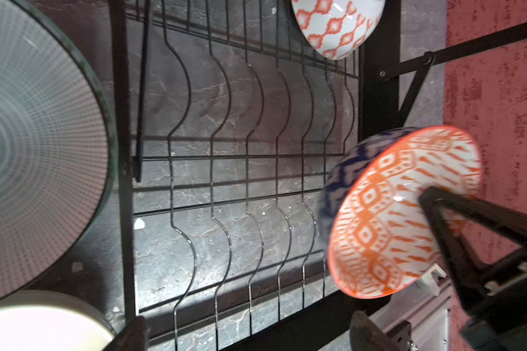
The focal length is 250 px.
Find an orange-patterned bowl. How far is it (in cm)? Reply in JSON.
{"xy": [384, 250], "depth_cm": 20.4}
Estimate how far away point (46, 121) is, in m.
0.126
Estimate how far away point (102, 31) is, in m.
0.181
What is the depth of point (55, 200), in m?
0.127
